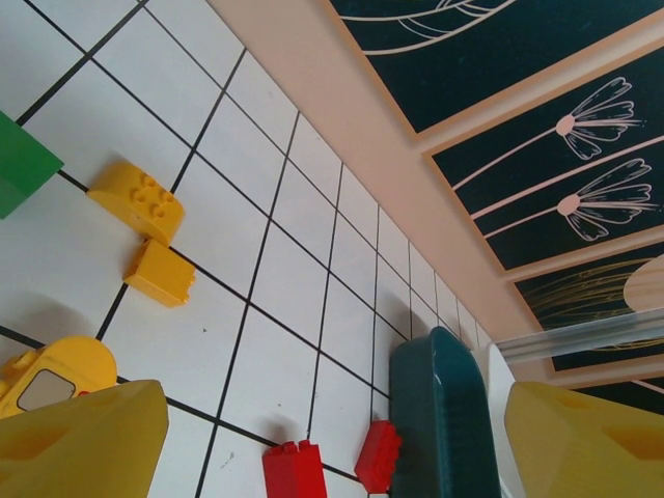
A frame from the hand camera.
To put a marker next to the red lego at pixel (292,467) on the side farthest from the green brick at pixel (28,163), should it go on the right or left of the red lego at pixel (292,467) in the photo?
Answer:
Right.
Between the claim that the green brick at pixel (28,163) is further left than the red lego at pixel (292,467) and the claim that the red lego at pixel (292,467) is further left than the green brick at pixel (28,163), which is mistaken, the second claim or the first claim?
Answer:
The second claim.
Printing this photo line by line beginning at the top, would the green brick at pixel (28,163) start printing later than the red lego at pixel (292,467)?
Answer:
No.
